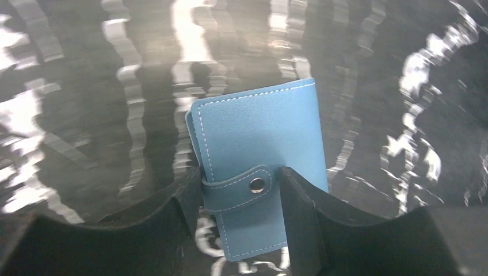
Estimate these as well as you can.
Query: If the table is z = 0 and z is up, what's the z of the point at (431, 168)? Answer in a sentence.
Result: Its height is 0.0 inches.
